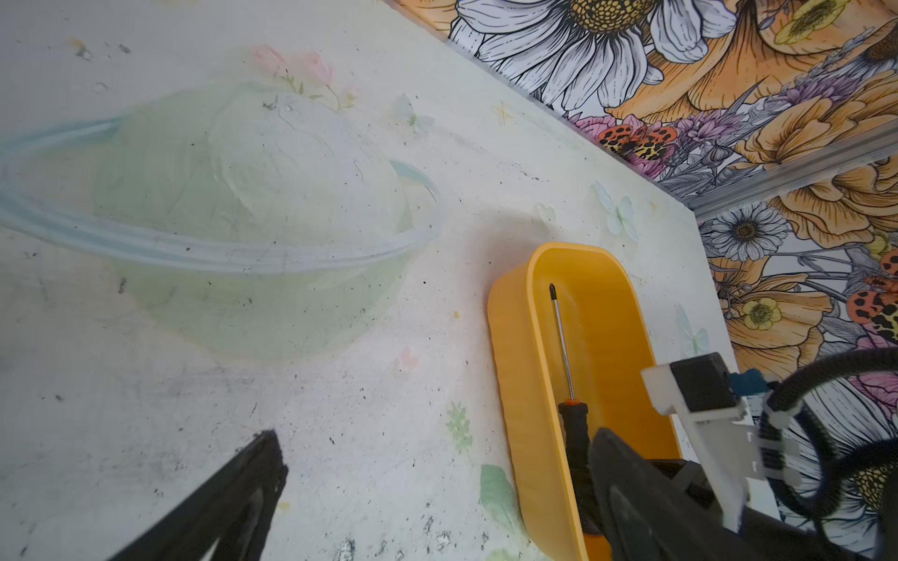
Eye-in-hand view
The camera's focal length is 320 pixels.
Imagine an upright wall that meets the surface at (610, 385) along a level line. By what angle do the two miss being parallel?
3 degrees
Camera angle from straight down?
38 degrees
